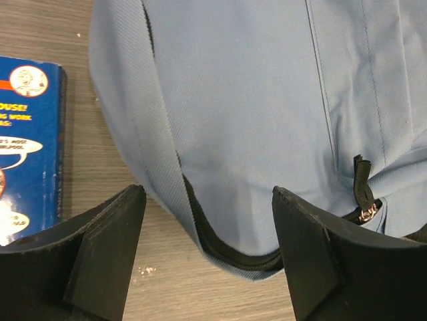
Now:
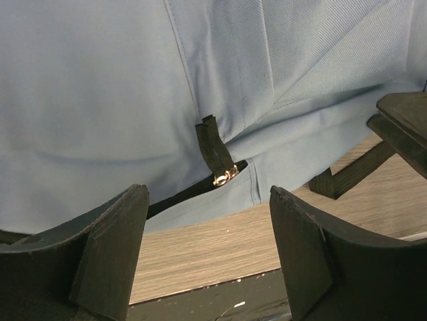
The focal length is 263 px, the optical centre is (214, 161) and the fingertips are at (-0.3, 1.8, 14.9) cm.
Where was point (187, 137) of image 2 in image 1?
[325, 175]
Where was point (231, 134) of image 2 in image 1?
[372, 172]
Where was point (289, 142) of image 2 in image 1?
[413, 185]
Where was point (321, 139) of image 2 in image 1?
out of view
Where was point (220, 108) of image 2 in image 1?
[359, 151]
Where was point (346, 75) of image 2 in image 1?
out of view
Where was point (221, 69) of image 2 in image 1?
[361, 118]
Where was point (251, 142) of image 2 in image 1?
[384, 182]
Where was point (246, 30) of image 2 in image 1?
[389, 87]
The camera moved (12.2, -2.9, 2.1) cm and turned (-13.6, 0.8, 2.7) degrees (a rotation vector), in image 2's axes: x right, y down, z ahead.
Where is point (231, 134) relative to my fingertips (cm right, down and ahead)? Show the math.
Same point in image 1: (372, 172)
Lens distortion: small
Corrected for the turn = (372, 172) rotated by (13.6, -0.8, -2.7) degrees = (369, 102)
Parallax in x = 369 - 231 = 138 px
Pixels from centre = 369 - 214 = 155 px
Depth = (focal length * move right - pixels from centre * move ahead) / parallax = (263 * 12.2 - 155 * 2.1) / 138 = (3208.6 - 325.5) / 138 = 2883.1 / 138 = 20.9 cm
Right of the camera = (x - centre x) * depth / focal length = (231 - 214) * 20.9 / 263 = 1.4 cm
Down from the camera = (y - centre y) * depth / focal length = (134 - 161) * 20.9 / 263 = -2.1 cm
From the fingertips = (right, down, depth) - fingertips = (1.4, -2.1, 20.9) - (-0.3, 1.8, 14.9) = (1.7, -3.9, 6.0) cm
Would the fingertips close on that exact spot? no
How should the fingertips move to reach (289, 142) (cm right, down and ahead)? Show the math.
Same point in image 1: (413, 185)
Lens distortion: small
Corrected for the turn = (413, 185) rotated by (13.6, -0.8, -2.7) degrees = (409, 113)
Parallax in x = 409 - 289 = 120 px
Pixels from centre = 409 - 214 = 195 px
Depth = (focal length * move right - pixels from centre * move ahead) / parallax = (263 * 12.2 - 195 * 2.1) / 120 = (3208.6 - 409.5) / 120 = 2799.1 / 120 = 23.3 cm
Right of the camera = (x - centre x) * depth / focal length = (289 - 214) * 23.3 / 263 = 6.6 cm
Down from the camera = (y - centre y) * depth / focal length = (142 - 161) * 23.3 / 263 = -1.7 cm
From the fingertips = (right, down, depth) - fingertips = (6.6, -1.7, 23.3) - (-0.3, 1.8, 14.9) = (6.9, -3.5, 8.4) cm
Would the fingertips close on that exact spot? no
